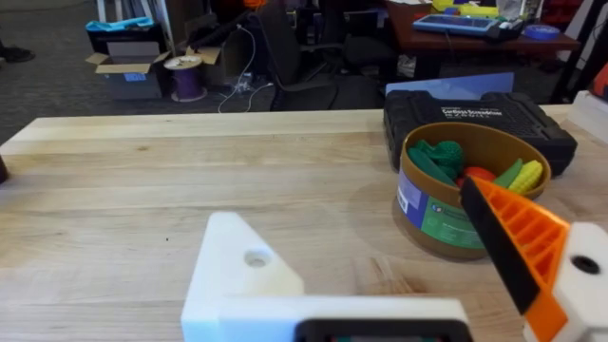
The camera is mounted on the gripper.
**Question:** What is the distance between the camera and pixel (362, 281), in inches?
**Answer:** 14 inches

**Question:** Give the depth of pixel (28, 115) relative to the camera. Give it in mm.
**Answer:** 2663 millimetres

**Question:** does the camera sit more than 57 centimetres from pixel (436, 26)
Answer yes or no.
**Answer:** Yes

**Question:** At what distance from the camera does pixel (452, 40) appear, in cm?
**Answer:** 137 centimetres

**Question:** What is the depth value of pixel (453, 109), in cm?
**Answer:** 52 centimetres

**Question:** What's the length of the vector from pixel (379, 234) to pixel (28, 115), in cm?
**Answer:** 320 centimetres

